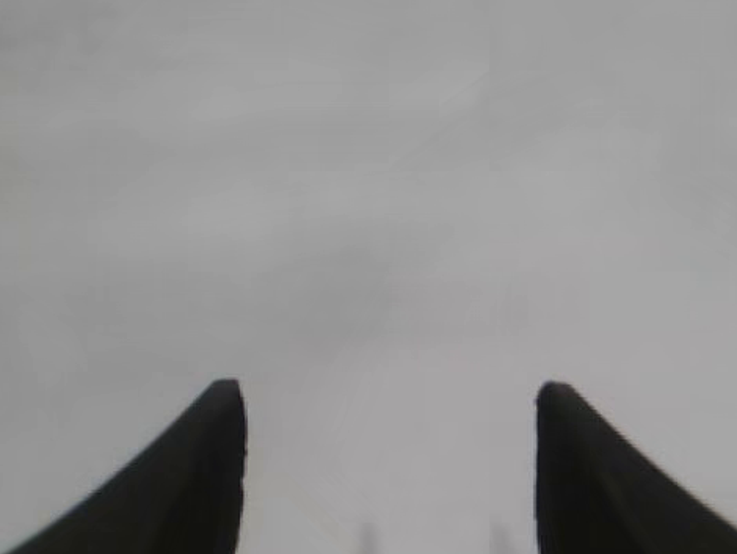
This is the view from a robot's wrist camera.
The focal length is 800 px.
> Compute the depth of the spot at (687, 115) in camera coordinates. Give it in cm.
Roughly 31.8 centimeters.
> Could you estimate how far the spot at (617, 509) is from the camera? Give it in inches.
Roughly 3.4 inches.
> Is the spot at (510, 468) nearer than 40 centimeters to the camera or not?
Yes.
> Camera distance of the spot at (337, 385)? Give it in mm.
Roughly 291 millimeters.
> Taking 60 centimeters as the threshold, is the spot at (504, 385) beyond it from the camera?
No.
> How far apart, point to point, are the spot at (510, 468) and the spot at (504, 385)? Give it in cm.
Roughly 2.8 centimeters.
